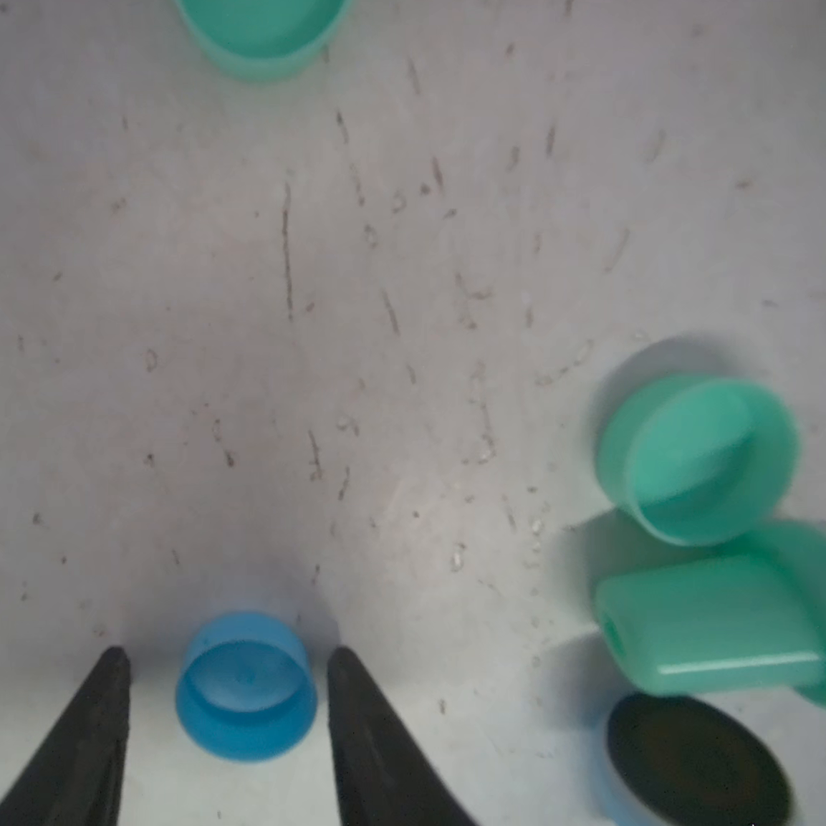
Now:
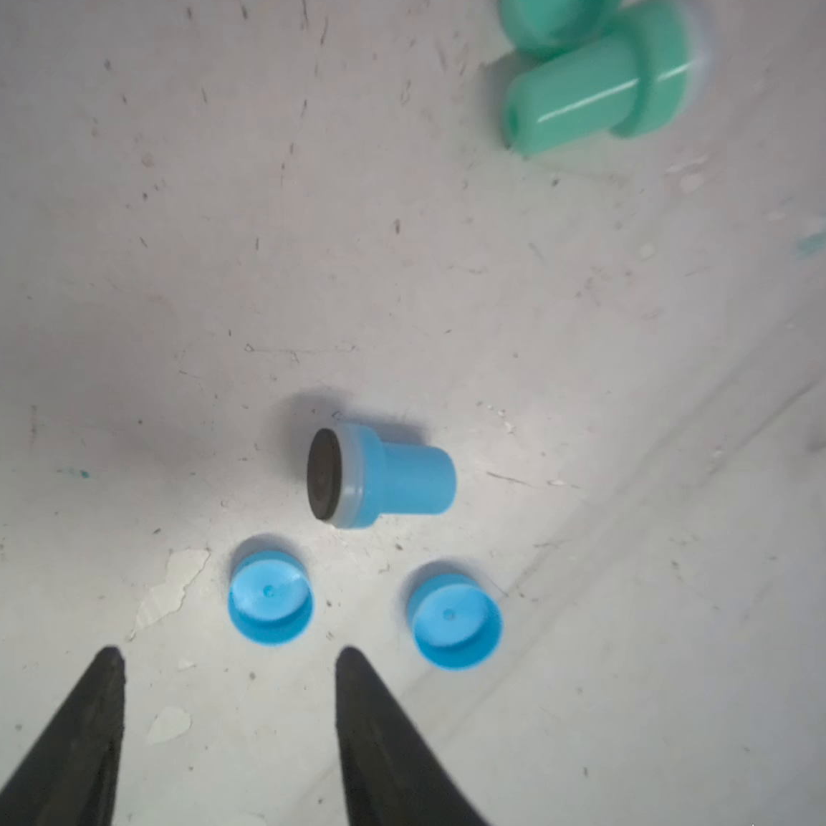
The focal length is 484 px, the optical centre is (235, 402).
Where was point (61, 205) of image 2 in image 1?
out of view
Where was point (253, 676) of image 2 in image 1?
out of view
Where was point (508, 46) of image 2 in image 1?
[605, 504]
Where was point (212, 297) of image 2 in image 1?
[196, 777]
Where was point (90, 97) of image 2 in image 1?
[20, 557]
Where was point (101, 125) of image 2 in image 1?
[37, 590]
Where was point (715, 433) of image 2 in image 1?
out of view
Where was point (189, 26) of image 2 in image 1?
[155, 476]
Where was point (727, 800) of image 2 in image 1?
out of view
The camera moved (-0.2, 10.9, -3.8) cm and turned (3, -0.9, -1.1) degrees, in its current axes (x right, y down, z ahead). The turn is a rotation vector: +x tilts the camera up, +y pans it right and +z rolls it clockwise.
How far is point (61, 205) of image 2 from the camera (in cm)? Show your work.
Match in image 1: out of view, so can't triangulate
Depth by eye: about 13.5 cm
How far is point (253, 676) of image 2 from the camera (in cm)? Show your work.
Match in image 1: out of view, so can't triangulate
Depth by eye: about 15.9 cm
